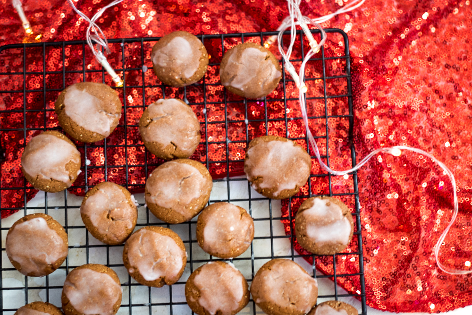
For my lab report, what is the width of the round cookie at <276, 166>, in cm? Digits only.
4.9
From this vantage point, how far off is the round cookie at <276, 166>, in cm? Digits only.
35.9
